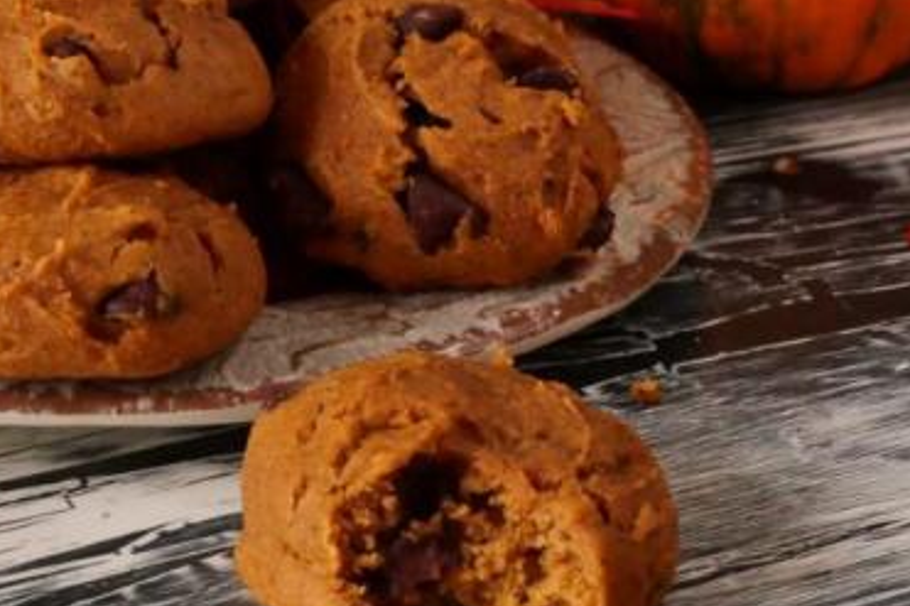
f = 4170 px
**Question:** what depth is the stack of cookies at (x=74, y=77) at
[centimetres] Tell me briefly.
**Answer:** 62.0 cm, roughly.

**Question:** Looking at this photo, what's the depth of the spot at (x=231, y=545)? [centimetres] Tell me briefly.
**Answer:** Depth: 61.3 cm.

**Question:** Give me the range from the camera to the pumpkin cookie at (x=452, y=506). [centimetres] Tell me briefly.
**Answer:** The depth is 59.2 cm.

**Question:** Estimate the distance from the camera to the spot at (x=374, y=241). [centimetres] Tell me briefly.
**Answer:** Somewhere near 65.0 cm.

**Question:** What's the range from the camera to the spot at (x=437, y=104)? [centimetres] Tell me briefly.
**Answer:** The camera is 65.2 cm from the spot at (x=437, y=104).

